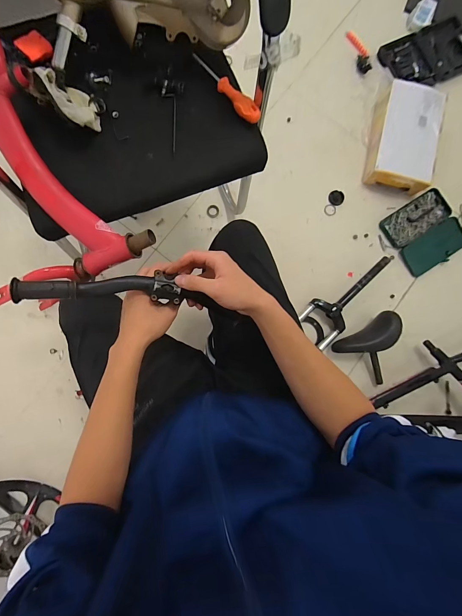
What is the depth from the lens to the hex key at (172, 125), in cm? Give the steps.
Edges: (167, 96), (175, 153)
Physical size across the line of sight: about 11.1 cm
Size in the image = sqrt((175 - 167)^2 + (153 - 96)^2) = 58 px
Focal length: about 280 px
Distance = focal length * physical size / size in the image = 280 * 11.1 / 58 = 53.6 cm
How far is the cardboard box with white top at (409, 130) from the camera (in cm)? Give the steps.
Edges: (414, 82), (394, 188)
Physical size across the line of sight: about 37.2 cm
Size in the image = sqrt((414 - 394)^2 + (188 - 82)^2) = 108 px
Distance = focal length * physical size / size in the image = 280 * 37.2 / 108 = 96.4 cm
